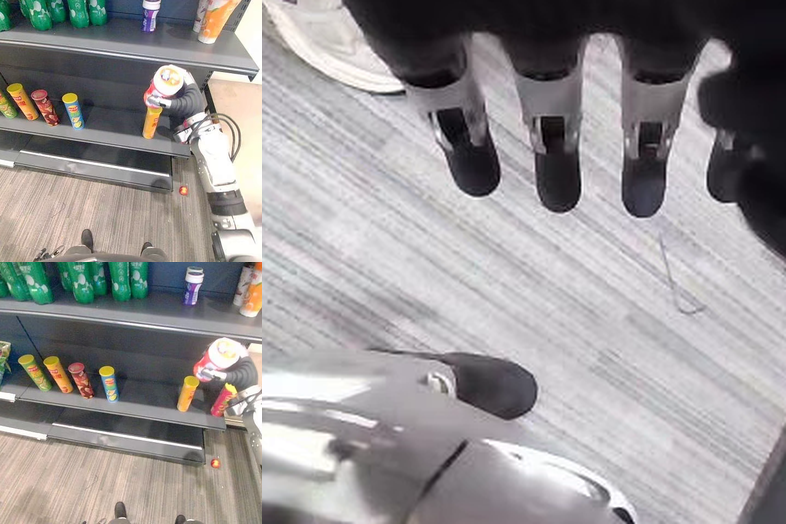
What's the camera depth reading for the surface at (433, 229)?
A. 62.5 centimeters
B. 132.5 centimeters
C. 29.5 centimeters
D. 280.7 centimeters
A. 62.5 centimeters
In terms of distance from the camera, does the surface at (288, 209) exceed the surface at (445, 443)?
A. Yes
B. No
A. Yes
The surface at (614, 388) — depth?
A. 62.4 centimeters
B. 132.5 centimeters
C. 29.4 centimeters
A. 62.4 centimeters
What's the depth to the surface at (527, 285)?
A. 63.2 centimeters
B. 91.7 centimeters
A. 63.2 centimeters
What's the distance to the surface at (471, 25) from the camera position?
A. 6.9 centimeters
B. 10.1 centimeters
B. 10.1 centimeters
Let me check the distance from the surface at (614, 388) to the surface at (445, 443).
A. 47.6 centimeters
B. 74.4 centimeters
A. 47.6 centimeters
